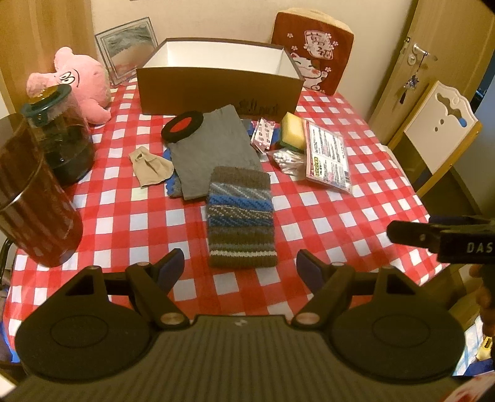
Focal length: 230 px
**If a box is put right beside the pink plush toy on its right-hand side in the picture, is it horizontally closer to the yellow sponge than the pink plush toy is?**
yes

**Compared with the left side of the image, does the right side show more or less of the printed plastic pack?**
more

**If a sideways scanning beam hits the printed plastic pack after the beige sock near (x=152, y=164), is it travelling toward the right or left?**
right

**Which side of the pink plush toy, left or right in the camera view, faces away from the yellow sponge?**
left

